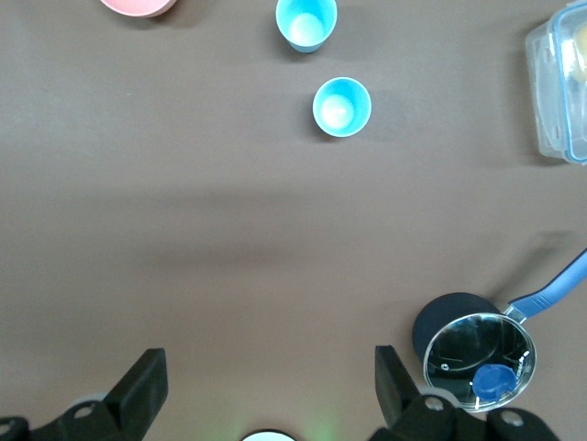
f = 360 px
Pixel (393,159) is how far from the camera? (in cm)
Pixel (393,159) appears at a camera distance of 56.2 centimetres.
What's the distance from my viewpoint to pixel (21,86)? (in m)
Pixel (21,86) is at a depth of 0.559 metres.
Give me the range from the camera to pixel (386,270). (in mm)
Relative to the camera, pixel (386,270) sits at a depth of 601 millimetres.
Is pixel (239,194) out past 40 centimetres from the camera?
Yep.
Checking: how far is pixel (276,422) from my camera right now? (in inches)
From the lens, pixel (276,422) is about 26.5 inches away.
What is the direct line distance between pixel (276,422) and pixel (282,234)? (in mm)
The direct distance between pixel (276,422) and pixel (282,234) works out to 370 millimetres.
